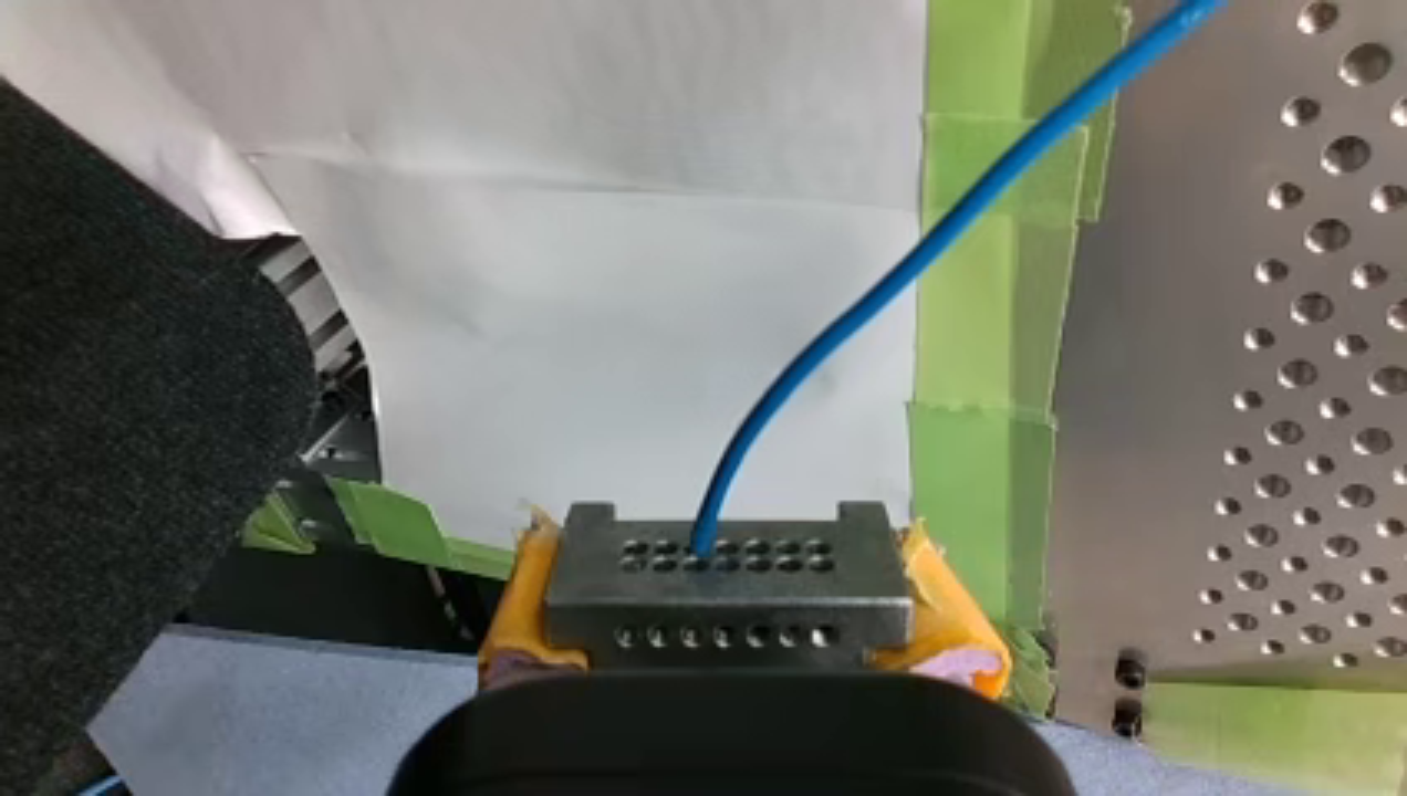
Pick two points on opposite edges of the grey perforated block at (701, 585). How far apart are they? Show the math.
True span ≈ 3.9 cm
Endpoints: (549, 585), (904, 585)
Span in the image = 904 − 549 = 355 px
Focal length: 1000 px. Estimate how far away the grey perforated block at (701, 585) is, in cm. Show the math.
Distance from the camera = focal length × true span ÷ span in the image = 1000 × 3.9 ÷ 355 = 11.0 cm
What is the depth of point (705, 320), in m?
0.33
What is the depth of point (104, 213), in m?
0.40
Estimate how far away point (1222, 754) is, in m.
0.36
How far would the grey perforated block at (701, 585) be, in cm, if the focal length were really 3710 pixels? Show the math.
Distance from the camera = focal length × true span ÷ span in the image = 3710 × 3.9 ÷ 355 = 40.8 cm
